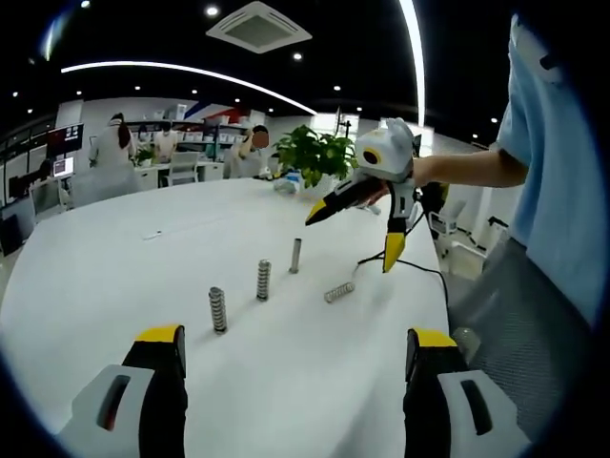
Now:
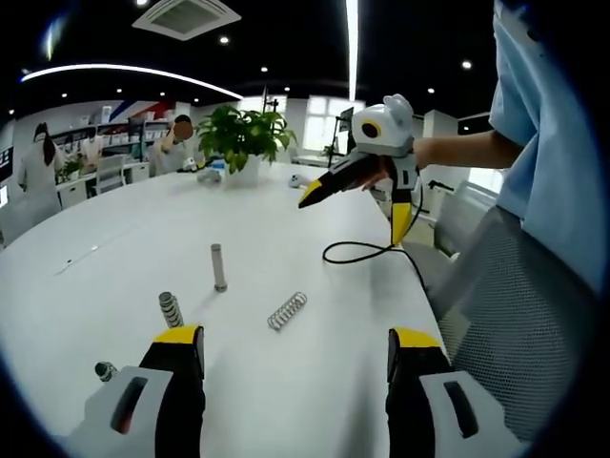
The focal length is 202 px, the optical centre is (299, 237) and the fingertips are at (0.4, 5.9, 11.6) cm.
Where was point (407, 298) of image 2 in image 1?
[429, 311]
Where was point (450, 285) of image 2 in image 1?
[466, 305]
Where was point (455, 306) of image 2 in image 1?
[469, 324]
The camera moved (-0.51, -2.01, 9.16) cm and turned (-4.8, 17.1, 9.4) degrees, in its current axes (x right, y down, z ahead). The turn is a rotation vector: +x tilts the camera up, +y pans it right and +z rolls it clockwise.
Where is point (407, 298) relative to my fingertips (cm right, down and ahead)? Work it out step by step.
Same point in image 1: (429, 311)
Lens distortion: too large to triangulate
Estimated depth ~ 23.8 cm
Right of the camera ~ 14.7 cm
Down from the camera ~ 8.3 cm
Offset = (right, down, depth) - fingertips = (14.7, 8.3, 23.8) - (0.4, 5.9, 11.6) = (14.3, 2.4, 12.2) cm
If I closed now, would that point be between the fingertips? no
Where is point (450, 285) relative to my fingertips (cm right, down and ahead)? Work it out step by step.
Same point in image 1: (466, 305)
Lens distortion: too large to triangulate
Estimated depth ~ 21.6 cm
Right of the camera ~ 20.9 cm
Down from the camera ~ 6.7 cm
Offset = (right, down, depth) - fingertips = (20.9, 6.7, 21.6) - (0.4, 5.9, 11.6) = (20.5, 0.8, 10.0) cm
If I closed now, would that point be between the fingertips? no
